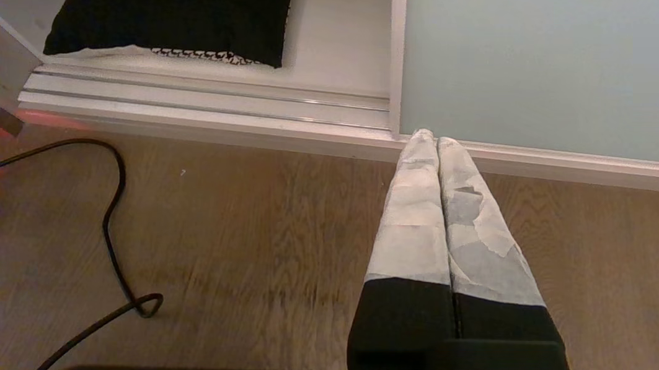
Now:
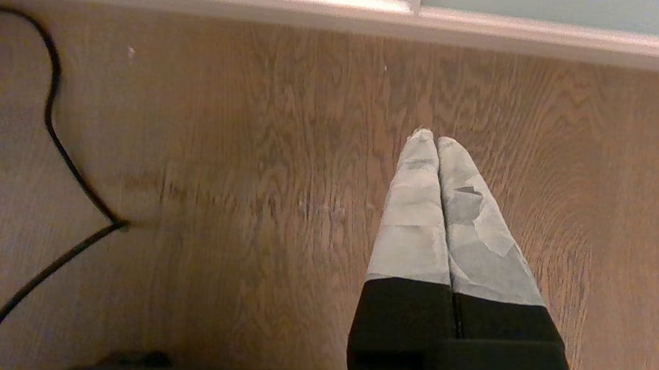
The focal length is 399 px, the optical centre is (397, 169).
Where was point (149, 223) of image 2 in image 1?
[171, 313]
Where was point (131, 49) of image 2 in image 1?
[183, 170]
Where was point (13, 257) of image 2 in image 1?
[37, 346]
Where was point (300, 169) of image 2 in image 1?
[310, 264]
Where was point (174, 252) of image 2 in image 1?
[188, 341]
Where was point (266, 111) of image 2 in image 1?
[285, 217]
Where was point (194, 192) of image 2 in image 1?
[215, 285]
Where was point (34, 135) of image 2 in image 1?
[89, 236]
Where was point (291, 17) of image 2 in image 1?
[311, 146]
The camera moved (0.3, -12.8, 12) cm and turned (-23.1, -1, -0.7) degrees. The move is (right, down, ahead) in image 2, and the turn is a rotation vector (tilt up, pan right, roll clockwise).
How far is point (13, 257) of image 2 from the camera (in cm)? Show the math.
Same point in image 1: (37, 346)
Lens distortion: too large to triangulate
Estimated depth ≈ 60.0 cm
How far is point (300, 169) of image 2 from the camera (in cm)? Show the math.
Same point in image 1: (310, 264)
Lens distortion: small
Without the rotation = (310, 264) rotated by (23.1, 1, 0.7) degrees = (318, 100)
Parallax in y = 100 - 169 = -69 px
Pixels from centre = 100 - 169 = -69 px
Depth = (focal length × move down - pixels from centre × move ahead) / parallax = (399 × (-12.8) - (-69) × 12) / (-69) = (-5107.2 - (-828)) / (-69) = -4279.2 / (-69) = 62.0 cm
